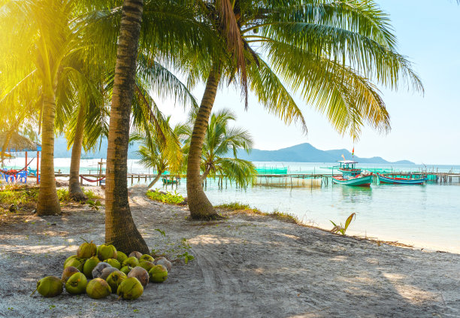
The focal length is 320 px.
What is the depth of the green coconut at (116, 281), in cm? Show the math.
Edges: (124, 273), (111, 292)
Actual size ≈ 22.0 cm
Apparent size = √((124 − 111)² + (292 − 273)²) = 23 px
Distance = focal length × actual size / apparent size = 320 × 22.0 / 23 = 306.1 cm
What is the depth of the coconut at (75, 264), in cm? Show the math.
Edges: (64, 261), (83, 264)
Actual size ≈ 20.9 cm
Apparent size = √((83 − 64)² + (264 − 261)²) = 19 px
Distance = focal length × actual size / apparent size = 320 × 20.9 / 19 = 352.0 cm
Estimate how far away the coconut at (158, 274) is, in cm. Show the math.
Edges: (148, 273), (168, 273)
Actual size ≈ 21.7 cm
Apparent size = 168 − 148 = 20 px
Distance = focal length × actual size / apparent size = 320 × 21.7 / 20 = 347.2 cm
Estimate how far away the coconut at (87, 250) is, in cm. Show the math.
Edges: (76, 250), (96, 250)
Actual size ≈ 22.3 cm
Apparent size = 96 − 76 = 20 px
Distance = focal length × actual size / apparent size = 320 × 22.3 / 20 = 356.8 cm
